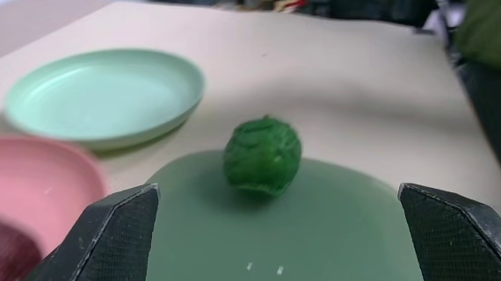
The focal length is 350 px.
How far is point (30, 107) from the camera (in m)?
0.346
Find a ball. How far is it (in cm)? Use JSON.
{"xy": [263, 155], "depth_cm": 23.0}
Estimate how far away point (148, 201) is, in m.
0.090
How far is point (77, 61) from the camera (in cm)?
41.4
